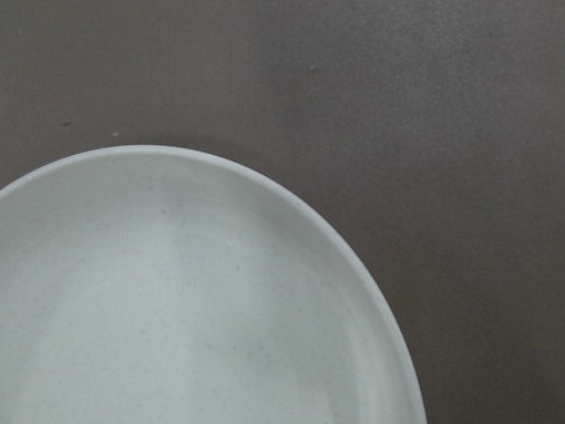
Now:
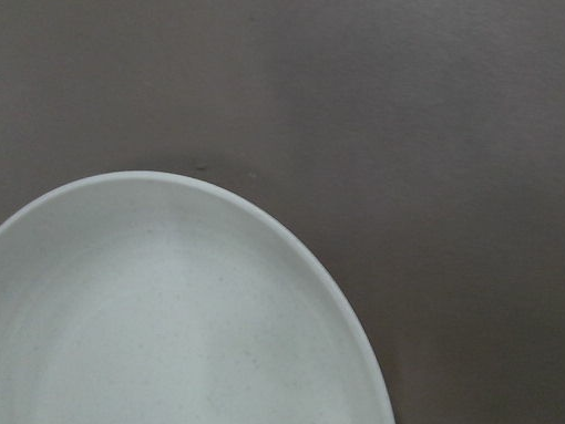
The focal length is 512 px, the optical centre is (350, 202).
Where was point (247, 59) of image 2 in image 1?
[123, 13]
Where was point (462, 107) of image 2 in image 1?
[334, 76]
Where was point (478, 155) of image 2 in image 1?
[345, 127]
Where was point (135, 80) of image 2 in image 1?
[8, 30]
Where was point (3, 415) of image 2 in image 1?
out of view
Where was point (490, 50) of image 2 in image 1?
[367, 17]
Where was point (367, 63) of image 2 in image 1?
[243, 24]
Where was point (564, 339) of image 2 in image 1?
[414, 322]
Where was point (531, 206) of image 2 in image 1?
[393, 183]
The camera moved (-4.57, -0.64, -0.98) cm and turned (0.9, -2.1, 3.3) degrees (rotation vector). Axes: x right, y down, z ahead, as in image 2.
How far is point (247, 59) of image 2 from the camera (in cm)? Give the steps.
In image 1: (123, 13)
Lens distortion: small
With the camera's turn undone = (123, 13) rotated by (-0.9, 2.1, -3.3) degrees = (136, 37)
Disparity in x = 136 − 247 = -111 px
Pixels from centre = 136 − 350 = -214 px
Depth = (focal length × move right − pixels from centre × move ahead) ÷ disparity = (512 × (-4.57) − (-214) × (-0.98)) ÷ (-111) = (-2339.84 − 209.72) ÷ (-111) = -2549.56 ÷ (-111) = 23.0 cm
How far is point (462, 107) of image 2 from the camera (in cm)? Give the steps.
In image 1: (334, 76)
Lens distortion: small
With the camera's turn undone = (334, 76) rotated by (-0.9, 2.1, -3.3) degrees = (346, 85)
Disparity in x = 346 − 462 = -116 px
Pixels from centre = 346 − 350 = -4 px
Depth = (focal length × move right − pixels from centre × move ahead) ÷ disparity = (512 × (-4.57) − (-4) × (-0.98)) ÷ (-116) = (-2339.84 − 3.92) ÷ (-116) = -2343.76 ÷ (-116) = 20.2 cm
